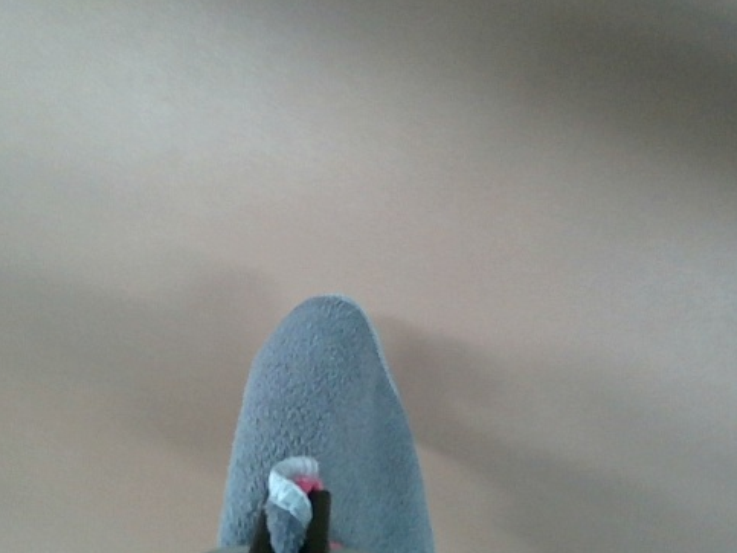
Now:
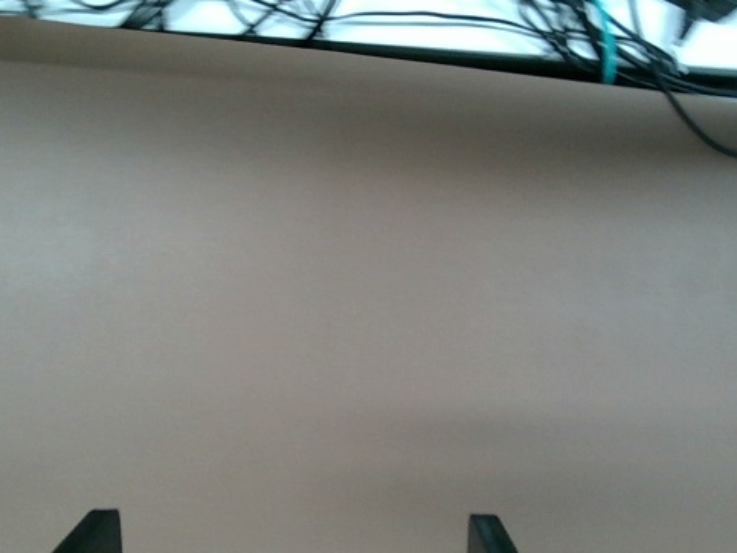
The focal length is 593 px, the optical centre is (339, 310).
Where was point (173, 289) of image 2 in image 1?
[248, 211]
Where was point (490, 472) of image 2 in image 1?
out of view
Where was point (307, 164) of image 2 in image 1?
[481, 82]
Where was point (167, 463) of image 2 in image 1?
[185, 429]
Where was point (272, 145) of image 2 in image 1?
[438, 42]
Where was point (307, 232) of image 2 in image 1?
[450, 183]
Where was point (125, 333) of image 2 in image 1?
[175, 252]
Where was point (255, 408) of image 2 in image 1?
hidden
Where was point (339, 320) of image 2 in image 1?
[458, 317]
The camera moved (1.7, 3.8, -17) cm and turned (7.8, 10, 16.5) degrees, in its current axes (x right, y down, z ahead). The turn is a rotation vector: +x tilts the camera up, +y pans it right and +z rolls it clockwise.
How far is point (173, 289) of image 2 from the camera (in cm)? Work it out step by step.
In image 1: (248, 211)
Lens distortion: small
With the camera's turn undone = (248, 211) rotated by (-7.8, -10, -16.5) degrees = (127, 335)
Parallax in x = 127 - 173 = -46 px
Pixels from centre = 127 - 339 = -212 px
Depth = (focal length * move right - pixels from centre * move ahead) / parallax = (593 * 1.7 - (-212) * (-17)) / (-46) = (1008.1 - 3604) / (-46) = -2595.9 / (-46) = 56.4 cm
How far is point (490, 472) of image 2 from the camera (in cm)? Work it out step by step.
In image 1: out of view, so can't triangulate
Depth ~ 59.8 cm
